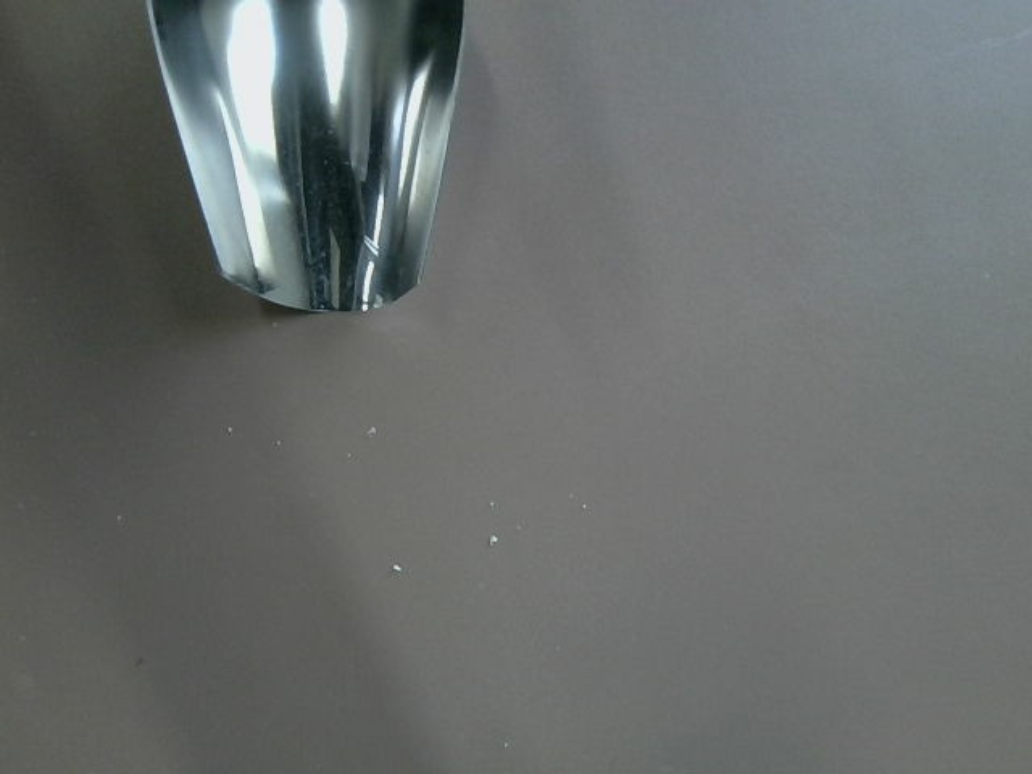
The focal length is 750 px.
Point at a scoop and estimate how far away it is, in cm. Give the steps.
Pixel: (313, 105)
Opposite edges: (186, 155), (444, 155)
Size in the image = 444 − 186 = 258 px
Real size ≈ 8.3 cm
Distance = focal length × real size / size in the image = 750 × 8.3 / 258 = 24.1 cm
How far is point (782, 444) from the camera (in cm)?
29.7
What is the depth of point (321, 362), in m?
0.280
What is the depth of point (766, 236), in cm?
28.6
